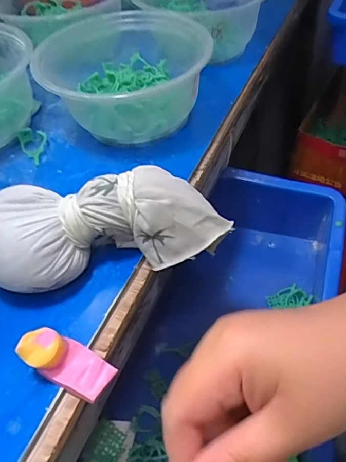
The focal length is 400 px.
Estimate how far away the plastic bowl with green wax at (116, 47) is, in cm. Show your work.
Opposite edges: (29, 63), (208, 63)
Real span ≈ 15.2 cm
Span in pixels = 208 - 29 = 179 px
Depth = focal length × real span / span in pixels = 400 × 15.2 / 179 = 34.0 cm
